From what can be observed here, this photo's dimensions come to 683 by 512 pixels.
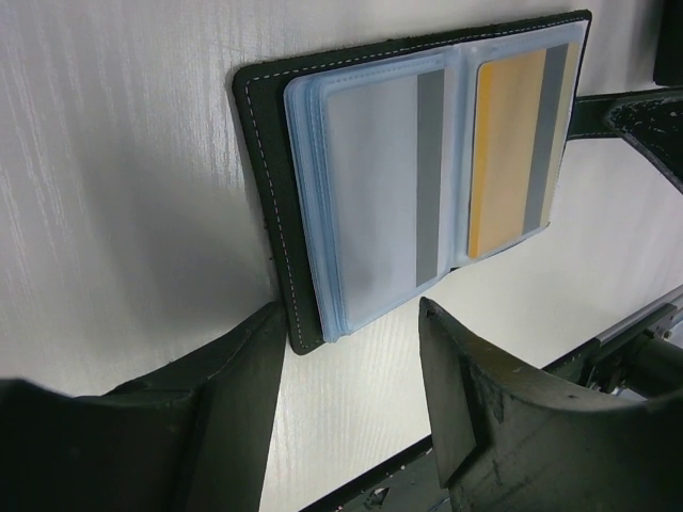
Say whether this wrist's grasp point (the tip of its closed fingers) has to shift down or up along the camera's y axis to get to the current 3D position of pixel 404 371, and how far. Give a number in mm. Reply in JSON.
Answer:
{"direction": "down", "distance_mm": 40}

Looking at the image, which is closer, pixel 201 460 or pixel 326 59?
pixel 201 460

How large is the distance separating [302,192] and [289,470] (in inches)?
5.37

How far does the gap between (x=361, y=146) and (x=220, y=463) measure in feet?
0.313

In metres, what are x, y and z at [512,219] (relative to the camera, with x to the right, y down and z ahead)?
(0.078, -0.018, 0.196)

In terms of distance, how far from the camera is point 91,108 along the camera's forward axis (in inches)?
3.73

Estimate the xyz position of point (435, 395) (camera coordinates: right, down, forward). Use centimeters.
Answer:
(2.5, 3.8, 11.5)

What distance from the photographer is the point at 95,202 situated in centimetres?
10.3

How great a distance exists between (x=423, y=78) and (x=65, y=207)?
110mm

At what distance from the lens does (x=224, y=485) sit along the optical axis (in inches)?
3.20

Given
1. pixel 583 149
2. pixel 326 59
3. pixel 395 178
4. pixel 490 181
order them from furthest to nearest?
1. pixel 583 149
2. pixel 490 181
3. pixel 395 178
4. pixel 326 59

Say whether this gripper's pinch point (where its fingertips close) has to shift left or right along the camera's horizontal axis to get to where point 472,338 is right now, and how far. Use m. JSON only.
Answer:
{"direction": "right", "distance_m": 0.031}

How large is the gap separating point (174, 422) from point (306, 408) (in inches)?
5.12

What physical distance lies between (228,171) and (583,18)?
0.539 feet

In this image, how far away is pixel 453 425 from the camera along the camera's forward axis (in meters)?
0.096

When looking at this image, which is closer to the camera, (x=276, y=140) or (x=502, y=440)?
(x=502, y=440)

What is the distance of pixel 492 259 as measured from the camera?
0.224 metres

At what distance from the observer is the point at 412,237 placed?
16.3cm

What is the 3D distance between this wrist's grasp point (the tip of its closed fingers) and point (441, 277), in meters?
0.057

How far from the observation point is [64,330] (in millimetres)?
110

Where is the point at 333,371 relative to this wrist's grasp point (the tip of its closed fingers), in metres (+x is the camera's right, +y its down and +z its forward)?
(-0.007, 0.031, 0.033)

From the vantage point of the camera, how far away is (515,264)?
0.240 m

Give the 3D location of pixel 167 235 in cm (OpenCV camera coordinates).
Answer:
(-5.0, -0.6, 11.6)

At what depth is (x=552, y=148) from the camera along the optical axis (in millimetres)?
189

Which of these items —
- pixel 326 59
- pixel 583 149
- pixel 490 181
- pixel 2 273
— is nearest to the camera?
pixel 2 273

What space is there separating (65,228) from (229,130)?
1.89 inches

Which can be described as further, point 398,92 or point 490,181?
point 490,181
